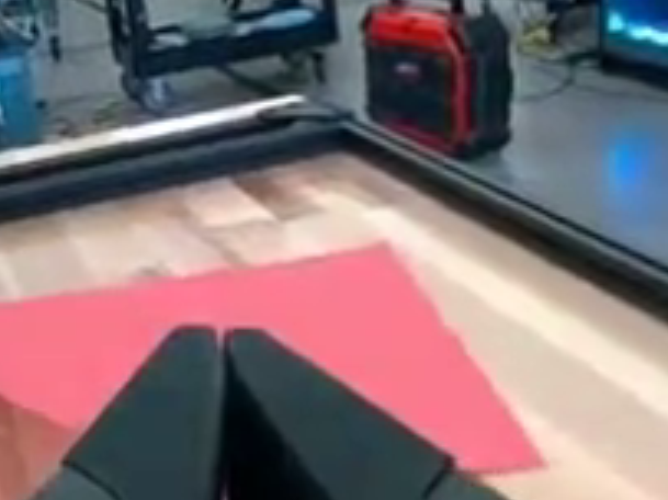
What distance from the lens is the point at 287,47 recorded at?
3.52 meters

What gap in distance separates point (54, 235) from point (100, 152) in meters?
0.14

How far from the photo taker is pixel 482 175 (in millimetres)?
693

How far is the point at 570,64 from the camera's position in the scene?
4170 mm

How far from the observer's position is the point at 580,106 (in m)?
3.72

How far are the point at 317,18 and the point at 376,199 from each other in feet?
9.64

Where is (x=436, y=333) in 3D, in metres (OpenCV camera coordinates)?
(0.045, 0.039, 0.523)

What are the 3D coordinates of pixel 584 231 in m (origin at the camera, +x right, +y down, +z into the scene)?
(0.129, -0.010, 0.601)

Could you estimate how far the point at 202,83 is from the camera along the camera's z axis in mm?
3497

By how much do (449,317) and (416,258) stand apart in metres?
0.08

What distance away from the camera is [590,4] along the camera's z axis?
4.17 m

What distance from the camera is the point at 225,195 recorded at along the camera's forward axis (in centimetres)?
74.3

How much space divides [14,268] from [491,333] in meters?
0.30

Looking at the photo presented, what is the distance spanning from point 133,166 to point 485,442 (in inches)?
16.56

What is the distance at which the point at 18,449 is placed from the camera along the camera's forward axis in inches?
18.13

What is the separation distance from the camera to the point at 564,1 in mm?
4156

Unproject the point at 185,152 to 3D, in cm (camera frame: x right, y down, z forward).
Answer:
(-11.3, -7.3, 79.7)
